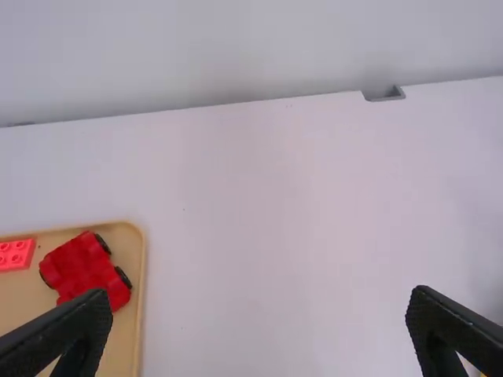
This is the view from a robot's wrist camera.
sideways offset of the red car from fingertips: 173 mm left
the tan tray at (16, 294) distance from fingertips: 334 mm
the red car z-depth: 297 mm
